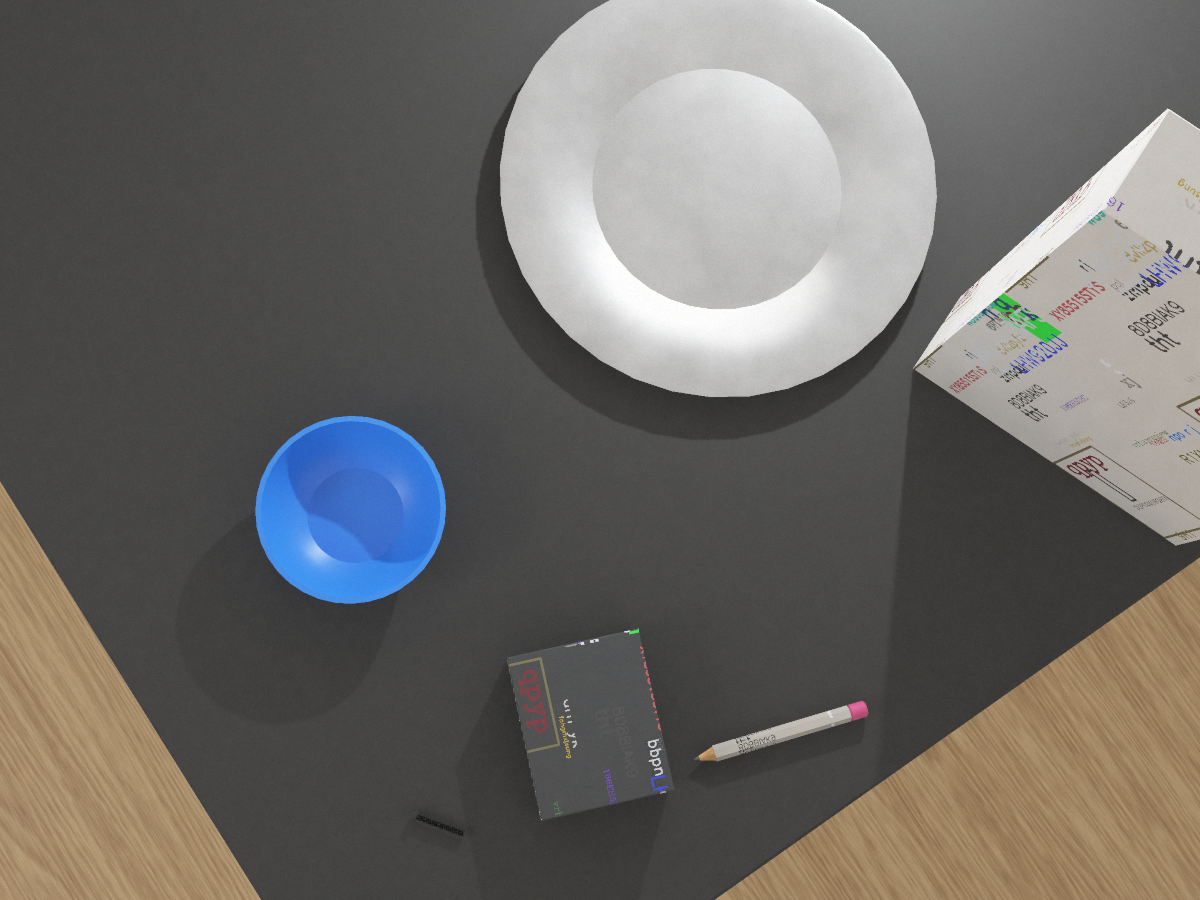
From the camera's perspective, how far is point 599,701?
897 millimetres

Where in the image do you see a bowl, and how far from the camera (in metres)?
(350, 509), 0.932 metres

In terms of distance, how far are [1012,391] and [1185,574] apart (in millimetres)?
1103

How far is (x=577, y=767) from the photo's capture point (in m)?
0.890

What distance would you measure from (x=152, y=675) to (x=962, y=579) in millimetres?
471

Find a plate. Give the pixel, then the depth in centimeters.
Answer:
(718, 190), 97.7 centimeters

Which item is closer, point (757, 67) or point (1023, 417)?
point (1023, 417)

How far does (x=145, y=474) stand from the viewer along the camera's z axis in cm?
93.3

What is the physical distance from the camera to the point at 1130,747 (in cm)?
185.6

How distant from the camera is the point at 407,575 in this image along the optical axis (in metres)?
0.903

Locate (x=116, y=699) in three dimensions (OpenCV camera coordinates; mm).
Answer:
(-538, 278, 1797)

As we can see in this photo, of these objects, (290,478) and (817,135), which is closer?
(290,478)

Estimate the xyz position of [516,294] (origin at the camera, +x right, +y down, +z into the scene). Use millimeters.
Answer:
(-50, -93, 963)

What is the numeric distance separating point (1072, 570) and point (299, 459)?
0.457m

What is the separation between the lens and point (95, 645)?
5.921 feet

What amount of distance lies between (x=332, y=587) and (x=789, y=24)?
43.7 centimetres

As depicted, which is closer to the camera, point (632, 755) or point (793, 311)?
point (632, 755)

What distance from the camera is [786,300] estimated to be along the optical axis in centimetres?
96.7

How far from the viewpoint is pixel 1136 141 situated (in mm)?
698
